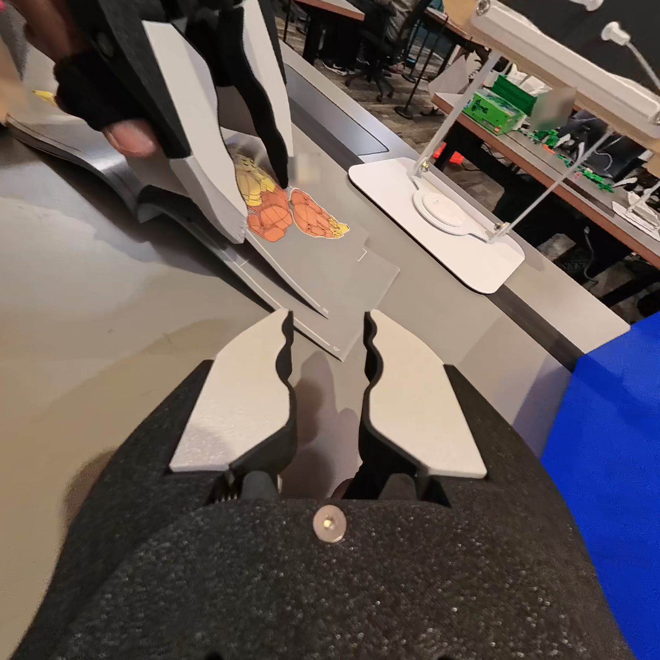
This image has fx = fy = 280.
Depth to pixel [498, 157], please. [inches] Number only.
58.1

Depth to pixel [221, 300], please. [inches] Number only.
7.5

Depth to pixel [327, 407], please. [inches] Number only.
6.8

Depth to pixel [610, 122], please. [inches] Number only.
10.1

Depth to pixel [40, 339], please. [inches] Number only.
5.6

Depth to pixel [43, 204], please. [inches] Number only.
7.3

